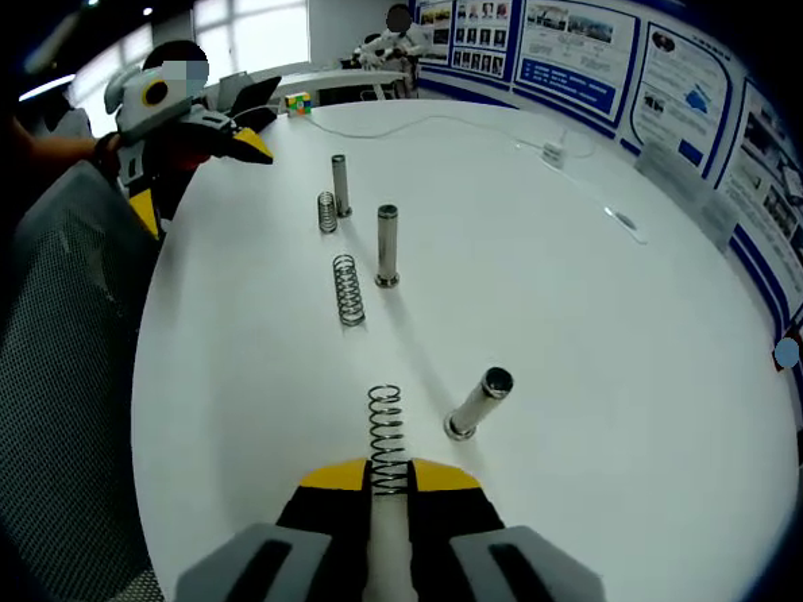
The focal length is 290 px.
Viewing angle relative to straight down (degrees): 40
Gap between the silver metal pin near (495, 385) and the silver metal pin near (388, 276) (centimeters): 9.5
